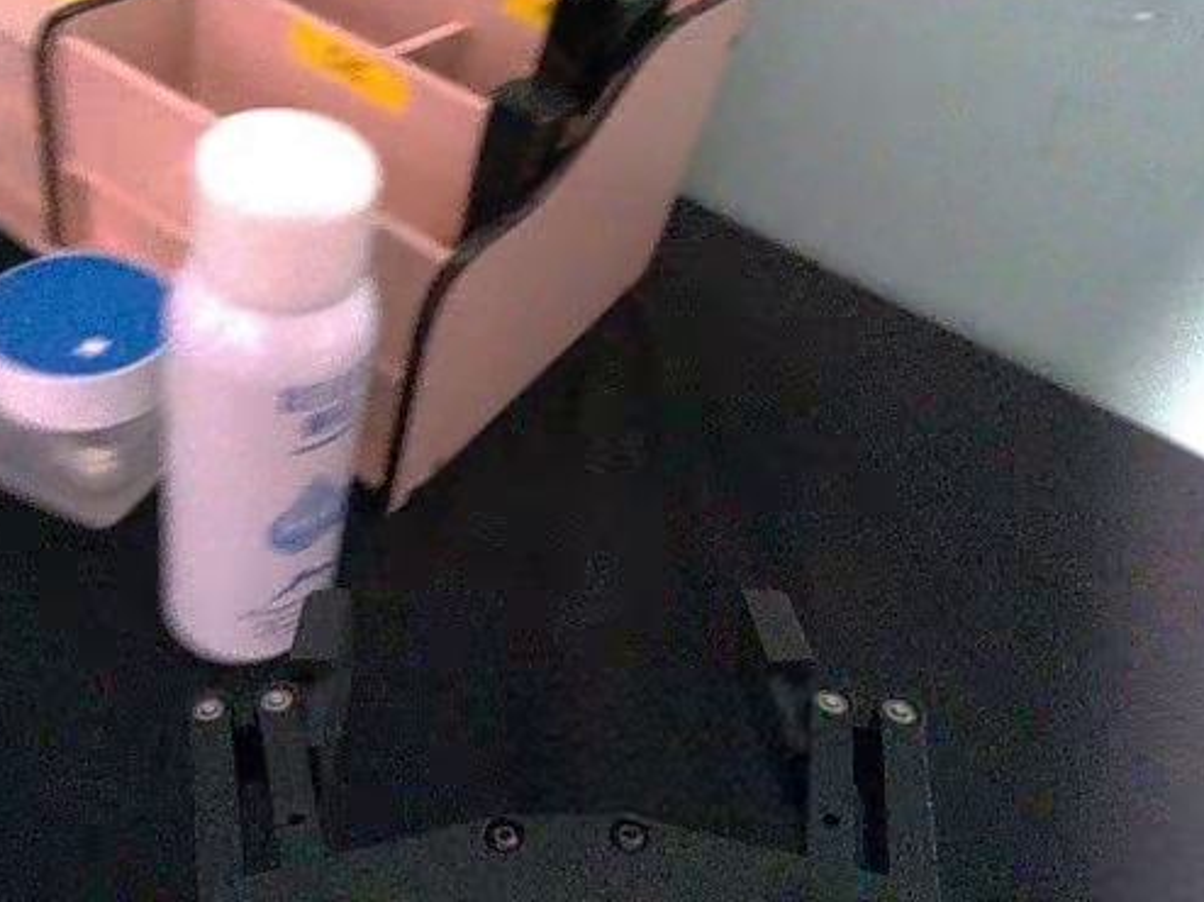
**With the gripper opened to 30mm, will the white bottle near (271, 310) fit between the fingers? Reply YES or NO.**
NO

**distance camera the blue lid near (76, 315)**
approx. 263mm

